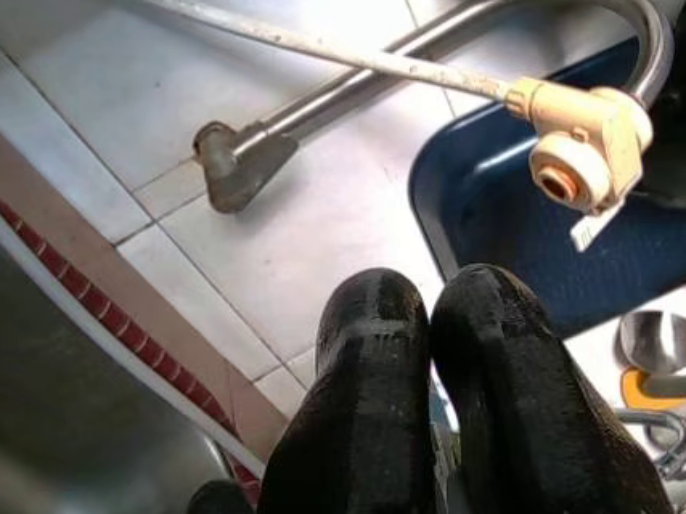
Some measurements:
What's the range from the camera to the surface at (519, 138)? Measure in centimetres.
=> 48 centimetres
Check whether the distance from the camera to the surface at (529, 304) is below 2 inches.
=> no
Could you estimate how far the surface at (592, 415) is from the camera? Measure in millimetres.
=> 64 millimetres
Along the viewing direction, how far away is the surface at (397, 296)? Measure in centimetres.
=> 9 centimetres
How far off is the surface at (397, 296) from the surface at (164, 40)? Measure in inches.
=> 15 inches
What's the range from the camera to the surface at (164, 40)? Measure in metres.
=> 0.41 metres
